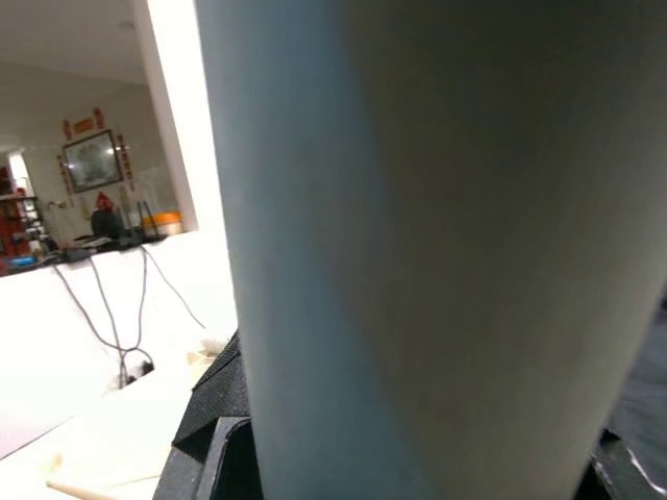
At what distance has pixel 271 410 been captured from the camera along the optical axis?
0.060 meters

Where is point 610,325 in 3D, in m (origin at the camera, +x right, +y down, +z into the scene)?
(0.034, 0.010, 0.052)

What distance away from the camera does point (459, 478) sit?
0.058 meters

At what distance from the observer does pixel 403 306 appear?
49 millimetres

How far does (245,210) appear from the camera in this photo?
0.052 m

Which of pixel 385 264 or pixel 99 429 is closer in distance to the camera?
pixel 385 264

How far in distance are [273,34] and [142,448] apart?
0.495 m

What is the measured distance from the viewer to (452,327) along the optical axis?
0.162ft

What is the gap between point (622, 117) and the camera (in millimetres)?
45

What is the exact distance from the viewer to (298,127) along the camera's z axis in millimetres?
47

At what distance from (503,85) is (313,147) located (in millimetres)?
21

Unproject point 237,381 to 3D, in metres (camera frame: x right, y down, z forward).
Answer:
(-0.018, 0.024, 0.075)

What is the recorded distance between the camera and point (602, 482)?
0.200 ft

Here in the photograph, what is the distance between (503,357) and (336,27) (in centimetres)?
4.2

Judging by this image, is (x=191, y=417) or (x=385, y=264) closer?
(x=385, y=264)

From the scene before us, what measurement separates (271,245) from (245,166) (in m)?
0.010

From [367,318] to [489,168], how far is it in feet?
0.072

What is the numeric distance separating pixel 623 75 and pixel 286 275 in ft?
0.141

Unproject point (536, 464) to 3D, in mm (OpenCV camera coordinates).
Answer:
(27, 30, 58)

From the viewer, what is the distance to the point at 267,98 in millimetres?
47

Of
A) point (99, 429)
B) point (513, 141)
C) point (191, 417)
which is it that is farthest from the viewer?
point (99, 429)

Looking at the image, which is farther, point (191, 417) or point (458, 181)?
point (191, 417)

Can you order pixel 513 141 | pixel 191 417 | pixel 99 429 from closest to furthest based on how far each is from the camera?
pixel 513 141 → pixel 191 417 → pixel 99 429
